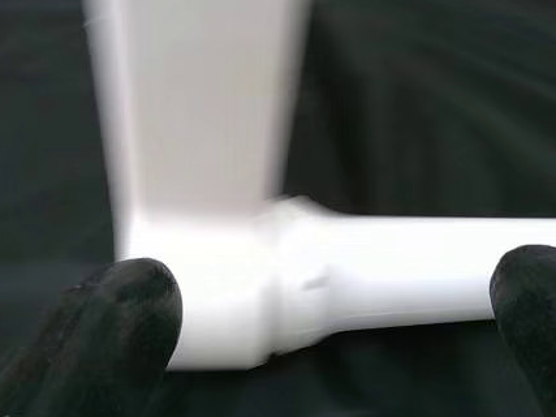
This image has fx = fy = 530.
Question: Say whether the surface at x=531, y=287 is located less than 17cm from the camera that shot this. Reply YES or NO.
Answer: YES

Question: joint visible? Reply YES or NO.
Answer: YES

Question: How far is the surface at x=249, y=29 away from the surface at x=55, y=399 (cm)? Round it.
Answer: 7cm

